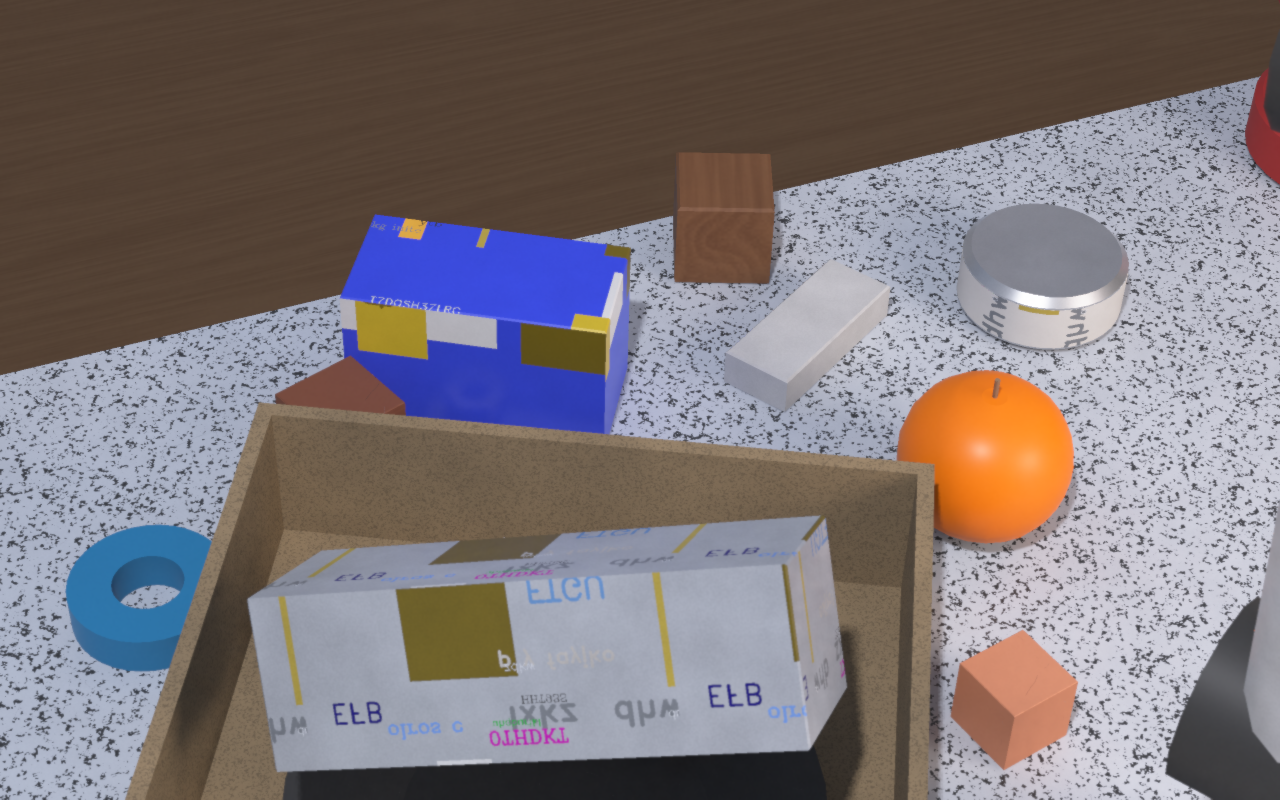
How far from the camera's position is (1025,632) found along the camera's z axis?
39.90 inches

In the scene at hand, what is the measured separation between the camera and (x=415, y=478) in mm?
1062

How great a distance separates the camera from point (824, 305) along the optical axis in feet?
3.92

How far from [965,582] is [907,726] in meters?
0.16

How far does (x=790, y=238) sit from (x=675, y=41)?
1558 mm

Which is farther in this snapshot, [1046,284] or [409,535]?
[1046,284]

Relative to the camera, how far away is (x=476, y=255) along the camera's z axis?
1126 millimetres

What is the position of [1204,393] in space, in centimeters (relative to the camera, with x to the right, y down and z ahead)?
(28.3, -0.3, 118.3)

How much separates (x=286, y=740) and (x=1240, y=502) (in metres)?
0.49

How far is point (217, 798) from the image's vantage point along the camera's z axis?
3.207 feet

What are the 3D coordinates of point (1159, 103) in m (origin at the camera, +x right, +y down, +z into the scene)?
(0.301, -0.172, 1.369)

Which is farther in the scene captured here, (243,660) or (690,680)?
(243,660)

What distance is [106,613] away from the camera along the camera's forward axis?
103.0 centimetres

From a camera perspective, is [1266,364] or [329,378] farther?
[1266,364]

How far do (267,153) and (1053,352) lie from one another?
5.094 feet

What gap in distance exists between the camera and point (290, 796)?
0.96m

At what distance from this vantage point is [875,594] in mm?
1072

